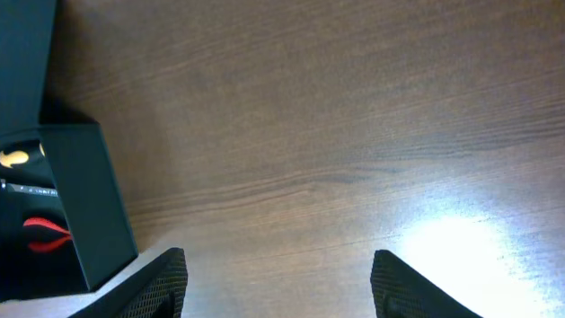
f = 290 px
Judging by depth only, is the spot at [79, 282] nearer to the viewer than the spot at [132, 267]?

Yes

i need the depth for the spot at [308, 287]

Its depth is about 0.363 meters.

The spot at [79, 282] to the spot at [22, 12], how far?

That's roughly 0.322 meters.

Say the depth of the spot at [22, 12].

Close to 0.333 meters.

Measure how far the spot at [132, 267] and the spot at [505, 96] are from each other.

About 0.490 meters, straight-line.

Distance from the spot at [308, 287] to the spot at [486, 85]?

0.303 meters or so.

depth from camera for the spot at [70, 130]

Its depth is about 0.318 meters.

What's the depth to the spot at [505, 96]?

It's about 0.302 meters away.

